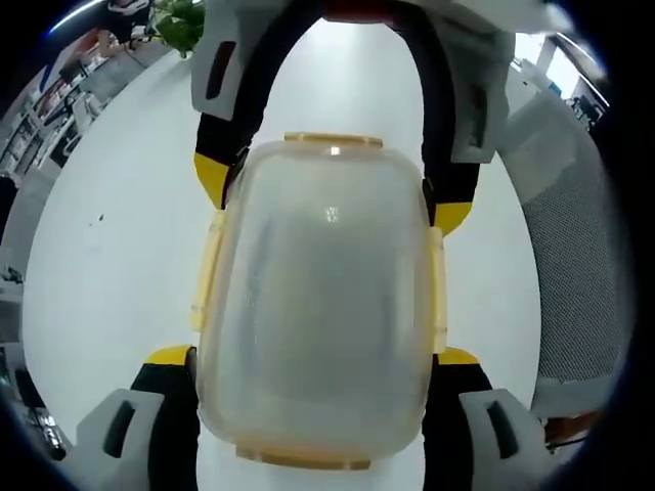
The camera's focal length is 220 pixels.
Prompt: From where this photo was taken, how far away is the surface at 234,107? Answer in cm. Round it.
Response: 7 centimetres

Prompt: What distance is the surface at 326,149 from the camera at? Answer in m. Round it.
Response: 0.16 metres

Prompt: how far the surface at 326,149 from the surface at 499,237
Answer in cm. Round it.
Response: 20 centimetres

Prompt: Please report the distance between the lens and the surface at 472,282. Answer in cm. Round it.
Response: 16 centimetres

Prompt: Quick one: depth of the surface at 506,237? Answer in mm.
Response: 180 millimetres

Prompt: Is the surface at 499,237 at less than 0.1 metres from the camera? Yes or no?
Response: no

